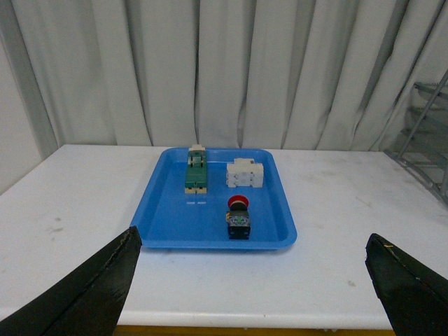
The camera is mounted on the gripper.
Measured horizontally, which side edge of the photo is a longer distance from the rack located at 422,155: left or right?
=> left
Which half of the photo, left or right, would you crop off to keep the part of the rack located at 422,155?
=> left
